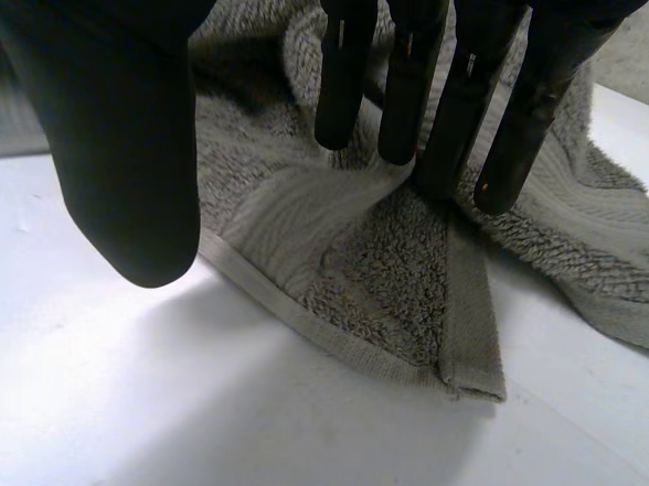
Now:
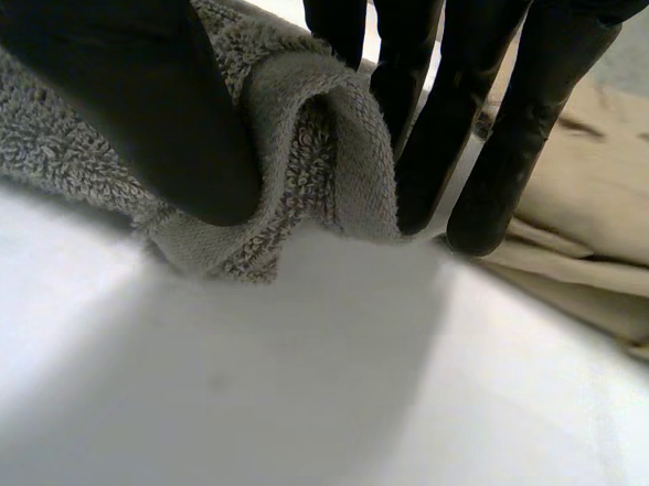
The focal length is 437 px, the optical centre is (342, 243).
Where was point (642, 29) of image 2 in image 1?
out of view
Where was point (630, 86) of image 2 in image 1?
out of view
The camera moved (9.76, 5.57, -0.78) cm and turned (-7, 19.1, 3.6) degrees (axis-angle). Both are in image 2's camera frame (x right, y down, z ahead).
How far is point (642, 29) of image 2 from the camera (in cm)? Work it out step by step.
Same point in image 1: out of view, so can't triangulate
Depth ≈ 51.9 cm
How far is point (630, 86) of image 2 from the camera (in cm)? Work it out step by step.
Same point in image 1: out of view, so can't triangulate
Depth ≈ 55.2 cm
